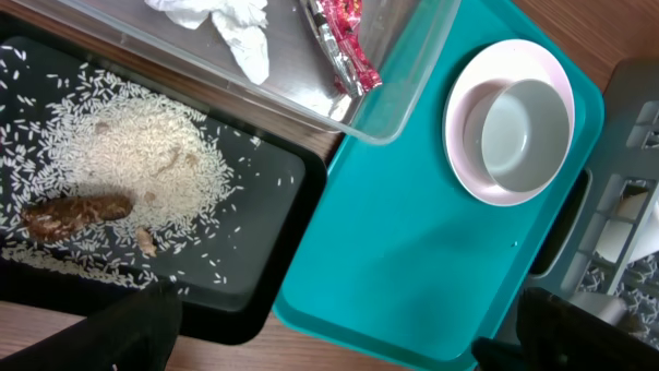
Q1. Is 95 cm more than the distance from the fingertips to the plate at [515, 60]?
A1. yes

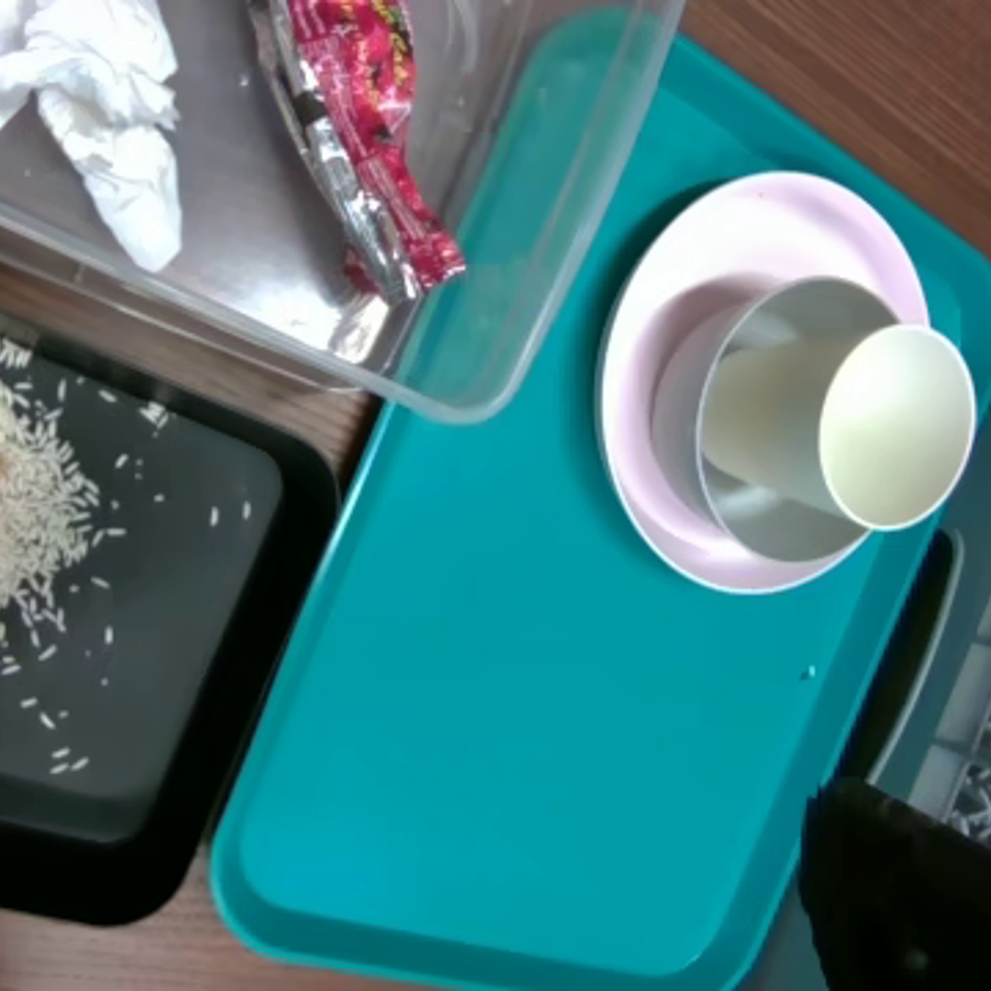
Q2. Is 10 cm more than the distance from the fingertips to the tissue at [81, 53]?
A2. no

